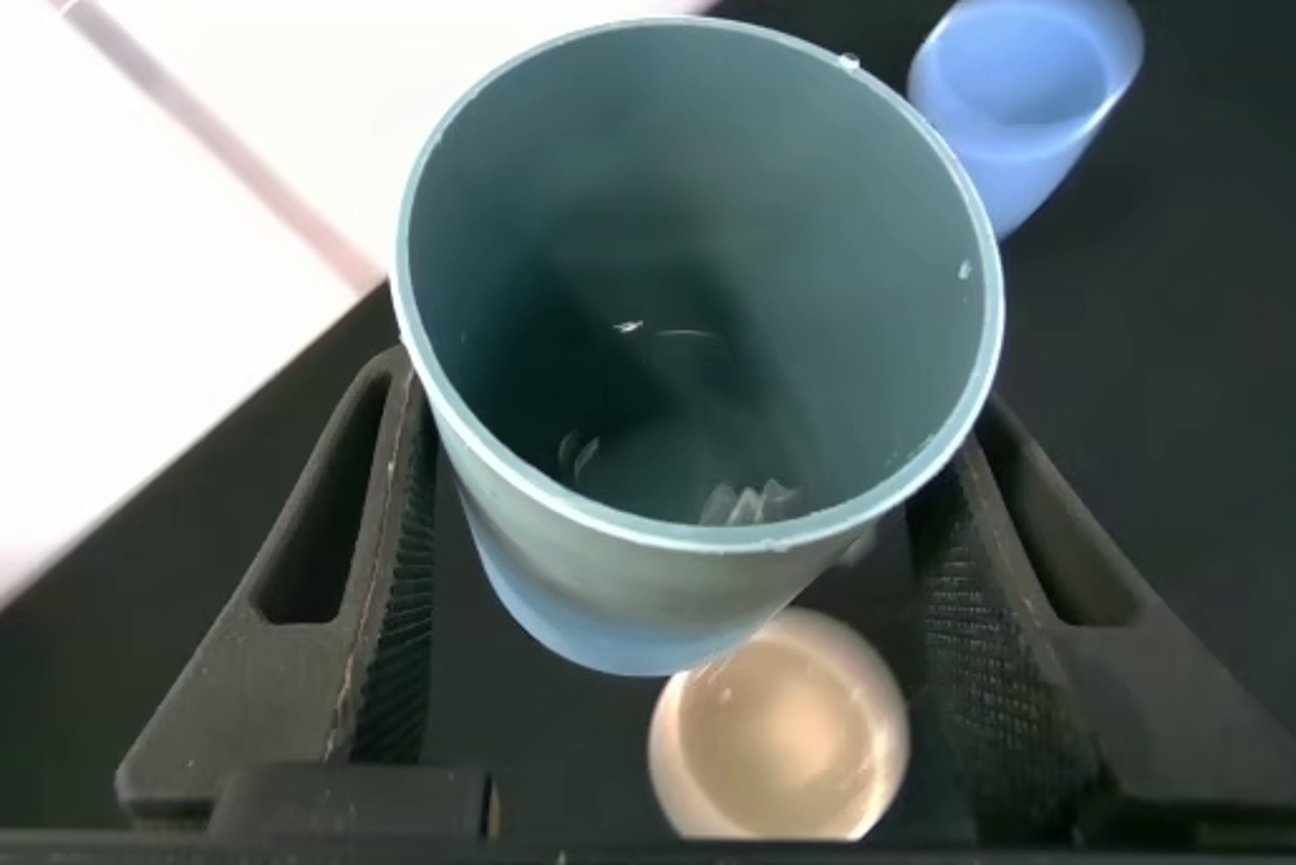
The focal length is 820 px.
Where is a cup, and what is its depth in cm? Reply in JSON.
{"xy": [1024, 64], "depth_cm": 34.6}
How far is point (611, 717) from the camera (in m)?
0.387
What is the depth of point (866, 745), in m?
0.280
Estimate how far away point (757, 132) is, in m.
0.115
